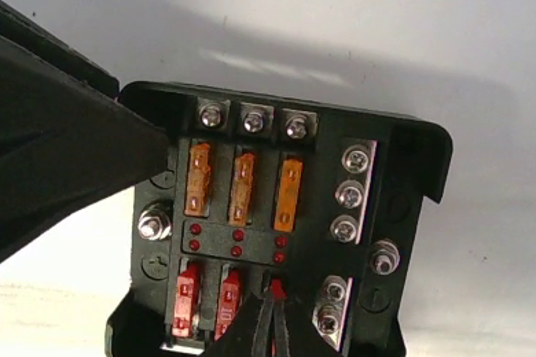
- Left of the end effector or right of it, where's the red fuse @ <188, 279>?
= left
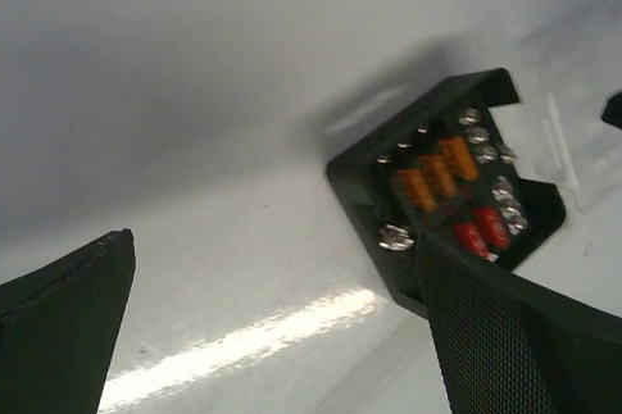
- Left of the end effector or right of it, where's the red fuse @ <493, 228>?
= right
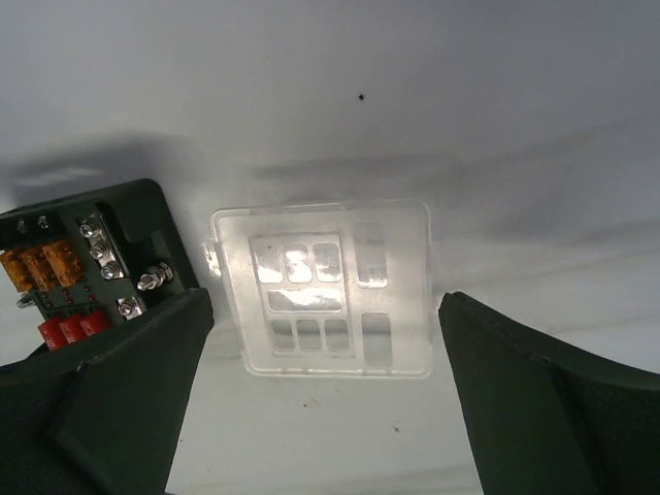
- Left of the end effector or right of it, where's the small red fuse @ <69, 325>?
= left
